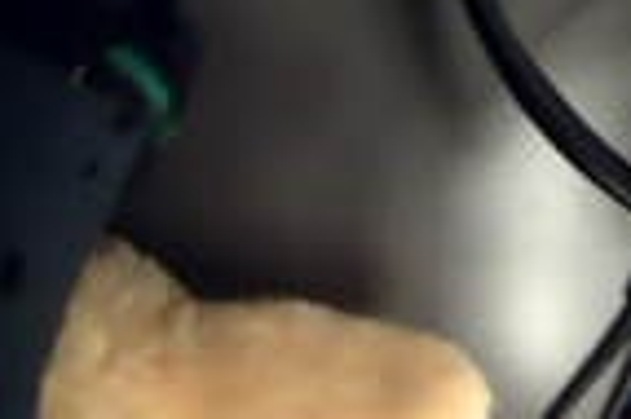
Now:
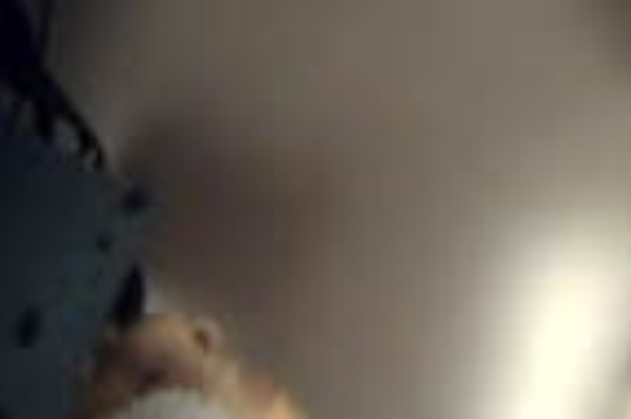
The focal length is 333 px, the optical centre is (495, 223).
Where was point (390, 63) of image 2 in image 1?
out of view
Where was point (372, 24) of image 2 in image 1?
out of view
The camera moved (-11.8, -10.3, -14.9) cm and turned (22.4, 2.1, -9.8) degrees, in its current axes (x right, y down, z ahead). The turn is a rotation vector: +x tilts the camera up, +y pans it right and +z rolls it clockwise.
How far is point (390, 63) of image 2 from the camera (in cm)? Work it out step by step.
In image 1: out of view, so can't triangulate
Depth by eye ≈ 12.6 cm
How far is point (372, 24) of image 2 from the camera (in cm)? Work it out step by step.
In image 1: out of view, so can't triangulate
Depth by eye ≈ 12.1 cm
